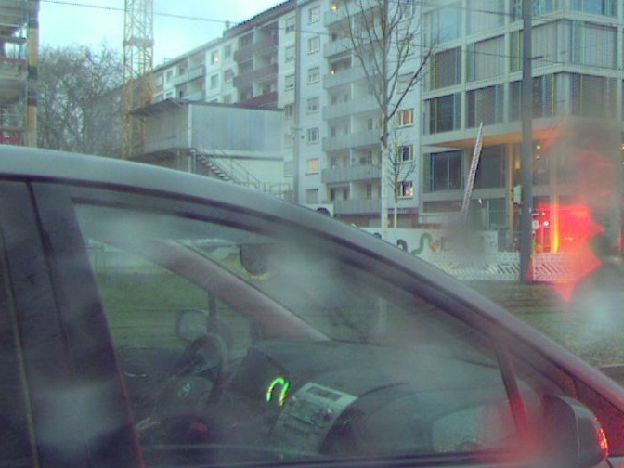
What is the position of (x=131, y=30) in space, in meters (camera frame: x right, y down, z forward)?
(-13.24, -14.40, 66.95)

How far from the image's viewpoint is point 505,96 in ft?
194

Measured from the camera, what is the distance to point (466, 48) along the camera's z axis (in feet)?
205

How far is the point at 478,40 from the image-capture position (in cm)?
6160

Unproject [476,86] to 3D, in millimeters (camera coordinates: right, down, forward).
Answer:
(11174, -9589, 61864)

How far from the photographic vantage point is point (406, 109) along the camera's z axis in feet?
251

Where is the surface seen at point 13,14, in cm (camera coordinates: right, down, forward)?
(-1525, -1075, 4655)

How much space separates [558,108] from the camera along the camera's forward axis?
55.0m

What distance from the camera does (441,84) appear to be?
6490 cm

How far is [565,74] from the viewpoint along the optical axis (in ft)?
182

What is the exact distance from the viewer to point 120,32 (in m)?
66.4

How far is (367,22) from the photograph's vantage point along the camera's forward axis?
457 inches
